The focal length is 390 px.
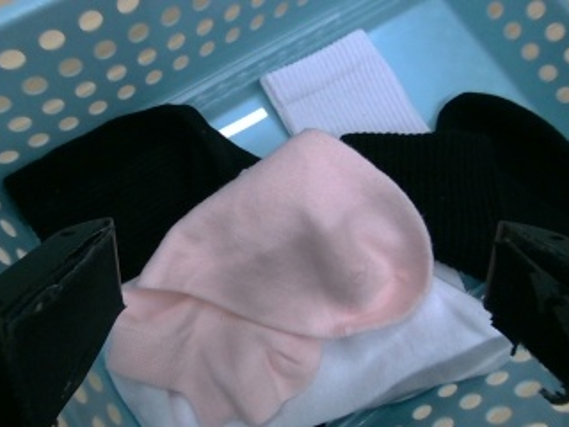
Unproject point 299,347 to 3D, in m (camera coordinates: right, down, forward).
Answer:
(0.006, 0.055, 0.158)

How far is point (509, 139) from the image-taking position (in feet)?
0.661

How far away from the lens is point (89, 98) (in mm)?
166

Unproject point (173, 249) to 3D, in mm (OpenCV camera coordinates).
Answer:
(-44, 14, 150)

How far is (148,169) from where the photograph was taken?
0.606ft

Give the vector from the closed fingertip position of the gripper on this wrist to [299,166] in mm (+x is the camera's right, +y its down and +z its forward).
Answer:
(1, -24, 25)

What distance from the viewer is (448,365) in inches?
6.42

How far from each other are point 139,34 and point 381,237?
125 mm

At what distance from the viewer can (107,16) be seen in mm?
137

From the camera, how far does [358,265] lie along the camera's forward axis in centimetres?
14.2

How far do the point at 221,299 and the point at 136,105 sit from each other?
4.18 inches

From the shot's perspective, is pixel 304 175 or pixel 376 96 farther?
pixel 376 96

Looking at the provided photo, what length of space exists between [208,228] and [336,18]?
0.149 metres

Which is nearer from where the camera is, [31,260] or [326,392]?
[31,260]

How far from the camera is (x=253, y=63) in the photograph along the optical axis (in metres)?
0.208

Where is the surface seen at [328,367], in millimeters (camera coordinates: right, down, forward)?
(18, 65, 163)

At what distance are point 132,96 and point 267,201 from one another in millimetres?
94

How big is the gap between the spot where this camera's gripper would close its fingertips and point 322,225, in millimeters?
26

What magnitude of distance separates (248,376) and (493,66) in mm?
218

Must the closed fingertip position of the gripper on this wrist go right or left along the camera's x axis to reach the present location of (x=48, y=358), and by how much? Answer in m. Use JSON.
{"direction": "left", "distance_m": 0.044}

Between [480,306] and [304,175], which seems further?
[480,306]

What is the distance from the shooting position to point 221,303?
0.155 meters

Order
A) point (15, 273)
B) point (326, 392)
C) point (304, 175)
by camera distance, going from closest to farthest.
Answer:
1. point (15, 273)
2. point (304, 175)
3. point (326, 392)

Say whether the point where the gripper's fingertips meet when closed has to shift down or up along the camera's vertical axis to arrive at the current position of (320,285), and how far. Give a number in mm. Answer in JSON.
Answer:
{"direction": "down", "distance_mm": 20}

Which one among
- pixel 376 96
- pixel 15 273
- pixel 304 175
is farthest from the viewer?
pixel 376 96

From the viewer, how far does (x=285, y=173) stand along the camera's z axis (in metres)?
0.139

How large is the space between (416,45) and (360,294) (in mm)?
160
